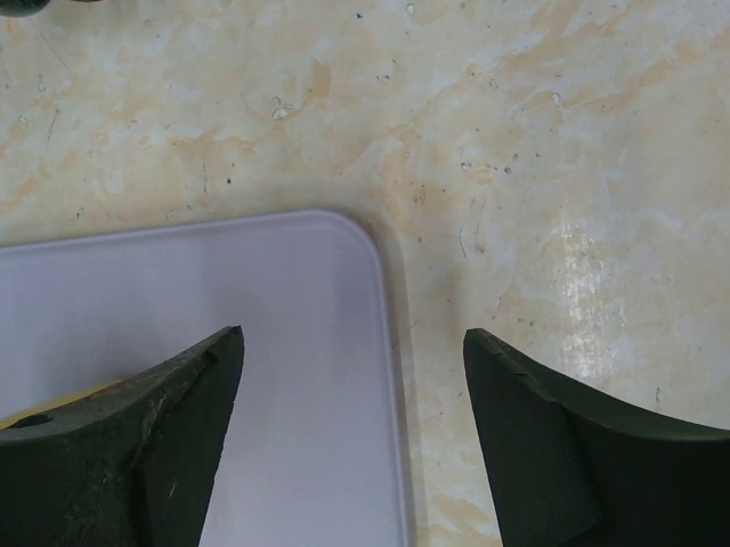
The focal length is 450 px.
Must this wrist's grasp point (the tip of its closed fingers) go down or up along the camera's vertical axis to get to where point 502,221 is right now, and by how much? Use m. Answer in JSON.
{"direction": "up", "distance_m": 0.047}

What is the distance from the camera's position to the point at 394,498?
0.777ft

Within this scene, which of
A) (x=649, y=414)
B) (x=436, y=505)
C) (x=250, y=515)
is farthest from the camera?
(x=250, y=515)

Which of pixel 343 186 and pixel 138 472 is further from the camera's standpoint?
pixel 343 186

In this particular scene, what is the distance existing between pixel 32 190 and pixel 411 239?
0.235 metres

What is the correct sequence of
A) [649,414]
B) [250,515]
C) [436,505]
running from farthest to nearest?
[250,515] > [436,505] > [649,414]

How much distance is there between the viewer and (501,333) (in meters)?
0.222

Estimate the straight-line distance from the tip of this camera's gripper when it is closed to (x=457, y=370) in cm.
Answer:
9.7

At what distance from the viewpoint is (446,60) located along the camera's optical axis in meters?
0.218

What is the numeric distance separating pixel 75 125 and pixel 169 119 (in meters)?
0.063

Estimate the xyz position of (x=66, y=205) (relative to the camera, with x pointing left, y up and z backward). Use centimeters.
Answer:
(18.0, 4.3, -26.7)

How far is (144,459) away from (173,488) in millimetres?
17

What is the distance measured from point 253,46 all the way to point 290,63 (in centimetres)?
2.3

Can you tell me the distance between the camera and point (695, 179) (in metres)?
0.200

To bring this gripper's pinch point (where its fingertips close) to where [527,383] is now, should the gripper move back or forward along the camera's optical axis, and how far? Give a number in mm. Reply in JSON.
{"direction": "back", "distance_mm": 54}

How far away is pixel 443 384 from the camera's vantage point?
0.229m

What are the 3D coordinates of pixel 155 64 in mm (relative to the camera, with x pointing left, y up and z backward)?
(118, 120, -250)

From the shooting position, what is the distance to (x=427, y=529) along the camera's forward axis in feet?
0.775

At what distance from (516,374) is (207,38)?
24.1 centimetres

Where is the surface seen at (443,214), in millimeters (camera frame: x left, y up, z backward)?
(-39, 31, -224)

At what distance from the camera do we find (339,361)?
23.8cm

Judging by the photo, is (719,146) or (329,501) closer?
(719,146)

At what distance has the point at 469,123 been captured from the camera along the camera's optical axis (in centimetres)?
21.8

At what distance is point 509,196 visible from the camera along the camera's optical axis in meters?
0.217

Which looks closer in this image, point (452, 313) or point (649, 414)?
point (649, 414)

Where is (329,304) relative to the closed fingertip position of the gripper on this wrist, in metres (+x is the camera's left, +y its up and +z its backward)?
(0.015, 0.006, -0.088)

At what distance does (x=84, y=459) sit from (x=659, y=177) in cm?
23.5
